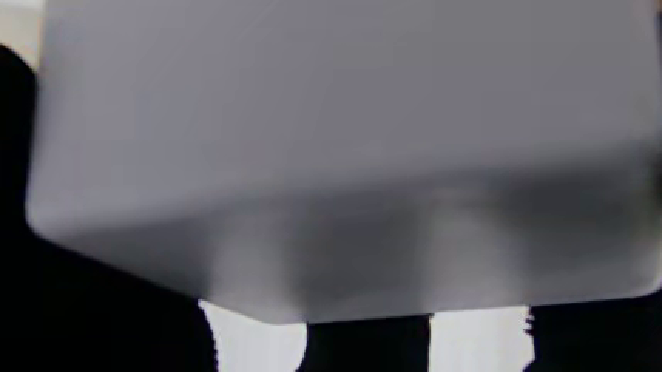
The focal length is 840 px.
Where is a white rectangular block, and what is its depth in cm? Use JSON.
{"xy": [357, 130], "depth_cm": 7.6}
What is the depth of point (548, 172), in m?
0.071
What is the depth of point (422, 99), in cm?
7.4
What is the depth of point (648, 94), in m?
0.068
